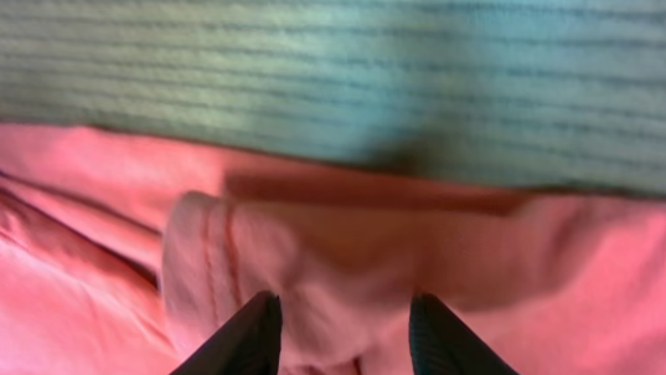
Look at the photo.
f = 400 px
Prompt: If the hand keeps moving straight where it points, how far until the fingertips are level with the red cloth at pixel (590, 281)?
Response: 37 mm

Prompt: fingertips—the fabric at pixel (525, 63) distance?
Response: 96 mm

Prompt: how far is the red cloth off the gripper centerline, left or right?
Response: right 85 mm

